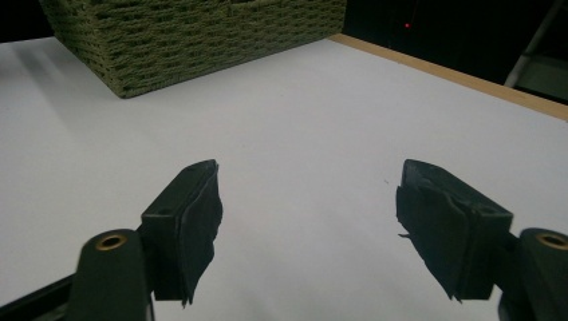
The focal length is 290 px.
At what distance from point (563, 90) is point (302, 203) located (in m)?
1.62

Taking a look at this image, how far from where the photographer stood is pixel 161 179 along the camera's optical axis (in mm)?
220

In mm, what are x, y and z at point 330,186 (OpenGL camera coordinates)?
(36, -20, -222)

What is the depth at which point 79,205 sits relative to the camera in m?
0.20

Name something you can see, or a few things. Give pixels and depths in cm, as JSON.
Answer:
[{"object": "basket", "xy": [201, 34], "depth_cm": 33.2}]

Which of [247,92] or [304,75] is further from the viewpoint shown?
[304,75]

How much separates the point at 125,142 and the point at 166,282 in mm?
219

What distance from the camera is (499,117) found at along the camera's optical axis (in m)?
0.31

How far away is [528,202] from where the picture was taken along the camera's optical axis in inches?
8.47

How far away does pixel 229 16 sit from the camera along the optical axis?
1.134 feet

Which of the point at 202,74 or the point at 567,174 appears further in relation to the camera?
the point at 202,74

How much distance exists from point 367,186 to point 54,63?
41.3 centimetres

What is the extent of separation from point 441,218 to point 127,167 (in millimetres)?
224

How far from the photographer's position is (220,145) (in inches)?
10.04

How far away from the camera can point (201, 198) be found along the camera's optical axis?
80 mm

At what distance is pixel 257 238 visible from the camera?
184 millimetres

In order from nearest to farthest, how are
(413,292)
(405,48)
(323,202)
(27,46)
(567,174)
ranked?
1. (413,292)
2. (323,202)
3. (567,174)
4. (27,46)
5. (405,48)

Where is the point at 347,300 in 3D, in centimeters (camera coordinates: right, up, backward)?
(3.5, -7.6, -15.6)
